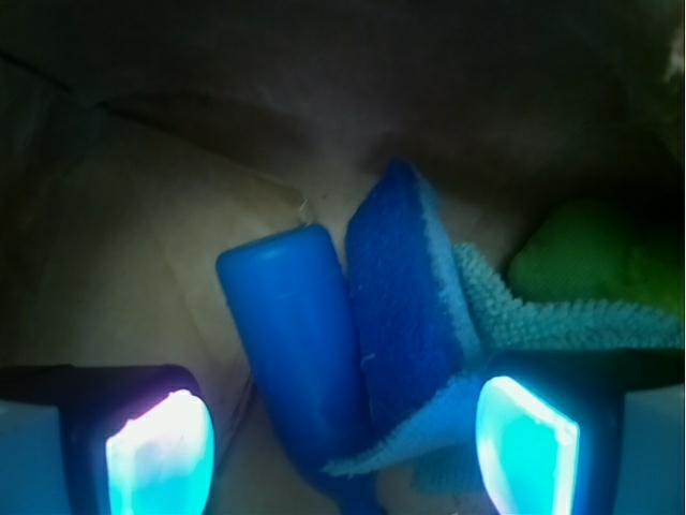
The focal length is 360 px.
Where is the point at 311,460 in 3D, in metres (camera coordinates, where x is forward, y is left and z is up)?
(0.103, 0.004, -0.059)

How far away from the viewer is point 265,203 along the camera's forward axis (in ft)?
0.448

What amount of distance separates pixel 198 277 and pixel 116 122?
7.5 centimetres

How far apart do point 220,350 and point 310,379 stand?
4.8cm

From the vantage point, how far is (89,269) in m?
0.140

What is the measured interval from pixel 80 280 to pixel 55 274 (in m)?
0.012

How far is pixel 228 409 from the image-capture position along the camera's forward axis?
133 millimetres

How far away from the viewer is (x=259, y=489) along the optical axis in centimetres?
13.1

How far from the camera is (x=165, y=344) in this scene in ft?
0.451

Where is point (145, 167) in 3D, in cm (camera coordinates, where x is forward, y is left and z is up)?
(14.1, 7.4, 3.9)

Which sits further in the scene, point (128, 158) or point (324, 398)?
point (128, 158)

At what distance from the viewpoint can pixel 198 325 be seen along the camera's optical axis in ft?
0.448

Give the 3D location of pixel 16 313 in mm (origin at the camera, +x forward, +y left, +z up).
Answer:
(138, 130, -22)

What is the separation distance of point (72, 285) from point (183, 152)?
71mm

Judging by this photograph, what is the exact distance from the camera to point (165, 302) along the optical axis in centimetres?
13.9

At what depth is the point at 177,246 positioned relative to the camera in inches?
5.49

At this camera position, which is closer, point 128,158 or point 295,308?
point 295,308

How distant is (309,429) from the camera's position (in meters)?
0.103

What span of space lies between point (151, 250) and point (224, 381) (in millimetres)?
59

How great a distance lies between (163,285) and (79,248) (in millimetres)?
39
